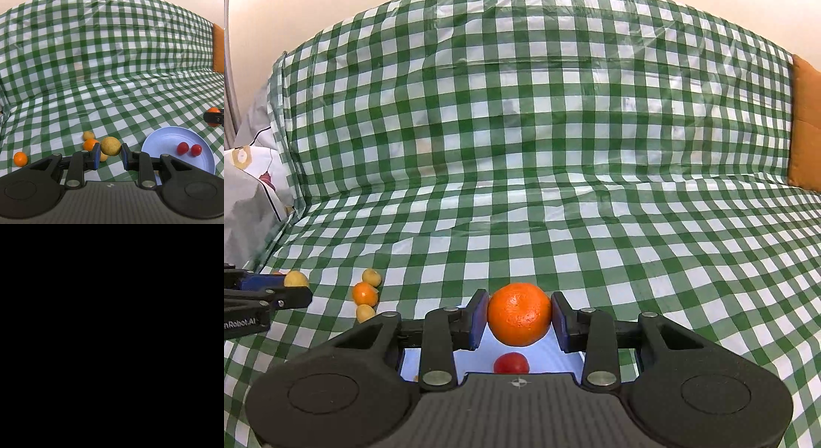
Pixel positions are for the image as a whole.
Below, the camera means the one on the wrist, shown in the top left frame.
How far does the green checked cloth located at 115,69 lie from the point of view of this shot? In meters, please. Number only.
0.555

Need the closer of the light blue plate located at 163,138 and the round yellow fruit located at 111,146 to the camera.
round yellow fruit

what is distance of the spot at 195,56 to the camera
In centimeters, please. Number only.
67.4

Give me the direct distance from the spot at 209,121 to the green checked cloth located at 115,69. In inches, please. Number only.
18.0

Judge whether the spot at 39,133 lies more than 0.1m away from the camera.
Yes.

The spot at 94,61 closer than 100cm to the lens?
Yes.

